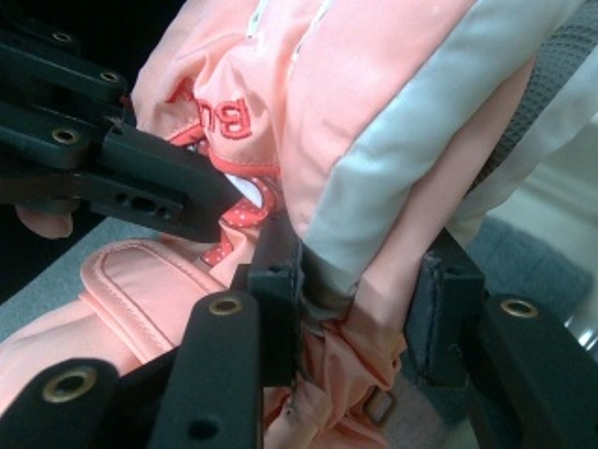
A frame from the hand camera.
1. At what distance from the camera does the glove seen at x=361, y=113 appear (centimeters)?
6.5 cm
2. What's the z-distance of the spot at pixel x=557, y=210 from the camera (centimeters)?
23.5 cm
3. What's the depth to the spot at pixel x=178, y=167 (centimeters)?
8.6 cm
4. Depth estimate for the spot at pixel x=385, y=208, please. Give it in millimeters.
74 mm
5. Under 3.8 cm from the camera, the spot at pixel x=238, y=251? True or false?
false
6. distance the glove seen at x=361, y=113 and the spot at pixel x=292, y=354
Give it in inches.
1.7 in
